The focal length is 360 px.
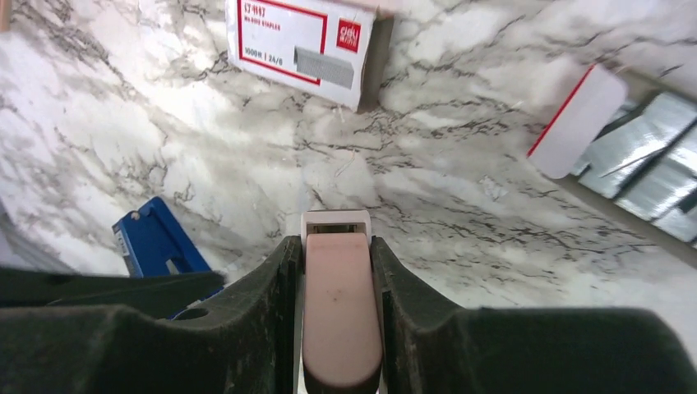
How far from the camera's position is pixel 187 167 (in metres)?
0.242

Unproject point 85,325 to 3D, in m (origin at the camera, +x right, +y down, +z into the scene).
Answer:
(-0.025, 0.012, 0.033)

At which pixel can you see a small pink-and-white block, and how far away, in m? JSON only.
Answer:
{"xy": [341, 303], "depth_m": 0.106}

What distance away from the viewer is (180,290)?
0.658 ft

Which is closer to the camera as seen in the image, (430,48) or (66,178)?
(430,48)

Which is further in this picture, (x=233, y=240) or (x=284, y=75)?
(x=233, y=240)

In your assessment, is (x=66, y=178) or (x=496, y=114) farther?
(x=66, y=178)

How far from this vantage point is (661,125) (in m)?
0.105

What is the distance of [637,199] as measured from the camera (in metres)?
0.114

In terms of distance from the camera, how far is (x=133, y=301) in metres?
0.186

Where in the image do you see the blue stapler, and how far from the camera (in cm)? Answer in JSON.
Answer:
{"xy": [152, 243], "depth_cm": 26.8}

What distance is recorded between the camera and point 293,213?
0.212 meters

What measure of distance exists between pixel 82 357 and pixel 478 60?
0.136 m

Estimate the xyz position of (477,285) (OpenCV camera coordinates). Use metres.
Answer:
(0.061, 0.042, 0.171)

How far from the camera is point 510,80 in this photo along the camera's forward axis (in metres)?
0.126

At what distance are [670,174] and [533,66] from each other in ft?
0.174

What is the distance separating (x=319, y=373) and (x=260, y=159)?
0.458ft

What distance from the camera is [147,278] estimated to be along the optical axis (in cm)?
19.3

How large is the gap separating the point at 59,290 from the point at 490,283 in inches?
8.18
